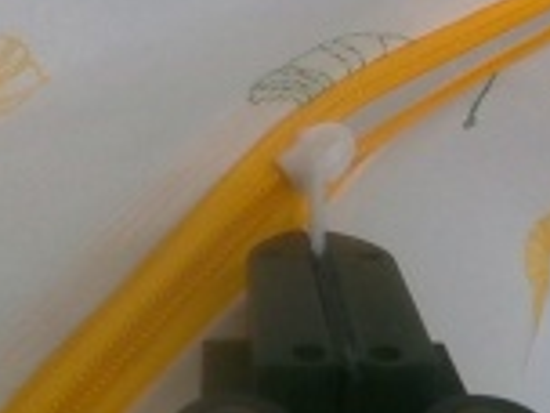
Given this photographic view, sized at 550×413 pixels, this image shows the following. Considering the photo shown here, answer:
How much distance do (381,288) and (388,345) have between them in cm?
1.6

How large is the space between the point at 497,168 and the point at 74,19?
11.3 cm

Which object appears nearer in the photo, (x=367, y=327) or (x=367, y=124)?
(x=367, y=327)

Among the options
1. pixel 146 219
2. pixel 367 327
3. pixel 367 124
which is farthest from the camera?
pixel 367 124

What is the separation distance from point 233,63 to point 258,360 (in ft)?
0.334

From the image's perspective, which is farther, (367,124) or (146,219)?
(367,124)

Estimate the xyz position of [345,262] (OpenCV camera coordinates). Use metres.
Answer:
(0.010, 0.008, 0.112)

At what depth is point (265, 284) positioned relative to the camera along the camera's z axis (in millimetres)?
102

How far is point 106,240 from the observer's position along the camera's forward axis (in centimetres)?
14.9

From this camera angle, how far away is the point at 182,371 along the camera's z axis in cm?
14.8

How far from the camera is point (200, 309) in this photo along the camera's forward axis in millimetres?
150

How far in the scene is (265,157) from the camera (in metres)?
0.164

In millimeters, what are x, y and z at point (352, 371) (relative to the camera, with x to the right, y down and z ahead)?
(8, 17, 80)

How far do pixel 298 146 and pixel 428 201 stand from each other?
5.1cm

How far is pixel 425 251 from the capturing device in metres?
0.199

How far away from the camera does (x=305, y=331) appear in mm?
88

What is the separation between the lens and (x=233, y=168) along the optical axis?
0.163m

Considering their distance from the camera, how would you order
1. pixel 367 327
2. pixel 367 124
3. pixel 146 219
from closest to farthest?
pixel 367 327 < pixel 146 219 < pixel 367 124

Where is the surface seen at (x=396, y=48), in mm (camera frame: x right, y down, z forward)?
(28, -37, 188)

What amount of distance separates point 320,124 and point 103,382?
0.071 metres

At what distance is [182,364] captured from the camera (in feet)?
0.487

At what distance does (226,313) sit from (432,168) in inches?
2.94
